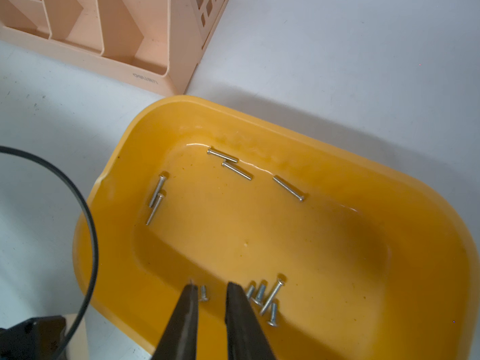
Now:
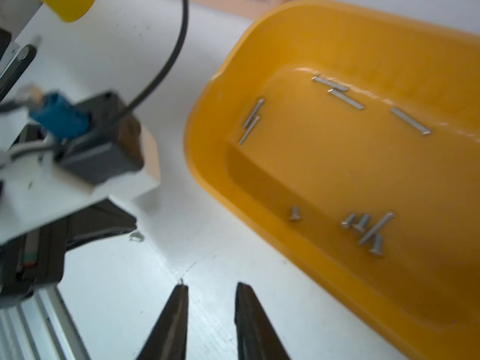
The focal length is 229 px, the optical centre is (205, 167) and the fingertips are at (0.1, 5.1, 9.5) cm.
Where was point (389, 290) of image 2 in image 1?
[288, 355]
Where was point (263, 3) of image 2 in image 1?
[152, 82]
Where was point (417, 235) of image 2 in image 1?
[303, 297]
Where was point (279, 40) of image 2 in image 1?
[166, 125]
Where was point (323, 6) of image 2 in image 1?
[199, 104]
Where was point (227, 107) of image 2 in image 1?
[126, 195]
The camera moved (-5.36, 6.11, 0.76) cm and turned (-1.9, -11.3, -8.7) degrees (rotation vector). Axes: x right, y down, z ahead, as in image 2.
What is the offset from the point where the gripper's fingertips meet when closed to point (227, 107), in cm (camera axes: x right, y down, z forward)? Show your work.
Same point in image 1: (126, 195)
Lens distortion: small, but non-square pixels can throw off triangulation
Depth by eye ≈ 21.5 cm
Right of the camera ≈ 2.1 cm
Down from the camera ≈ -5.2 cm
Offset = (right, down, depth) - fingertips = (2.1, -5.2, 21.5) - (0.1, 5.1, 9.5) = (2.0, -10.3, 12.0) cm
Between the fingers? no
